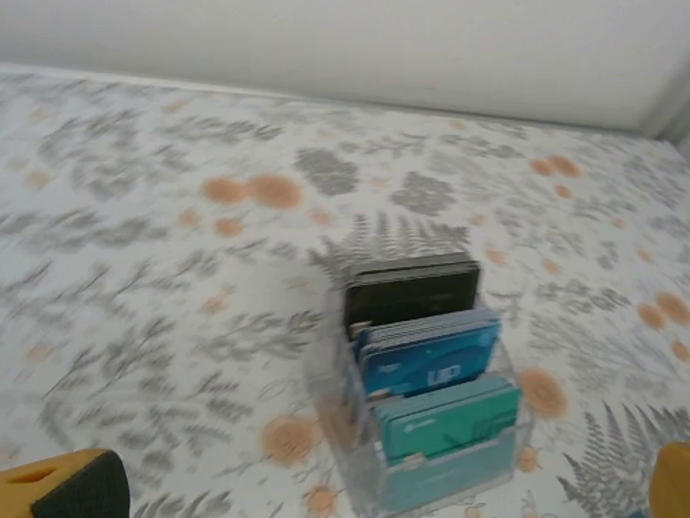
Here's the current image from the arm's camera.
The surface at (638, 221) and the surface at (178, 126) differ in depth, and the closer of them is the surface at (178, 126).
From the surface at (636, 449) to the surface at (379, 201) it is 27.5 centimetres.
The camera depth at the surface at (557, 325) is 43.2 centimetres.
The surface at (77, 499) lies at a distance from the surface at (178, 126) of about 40.7 centimetres.
Given the surface at (77, 499) and the surface at (636, 449), the farther one from the lens is the surface at (636, 449).
The surface at (379, 201) lies at roughly 46.7 centimetres from the camera.
The distance between the camera and the surface at (525, 321) comes out to 42.3 centimetres.
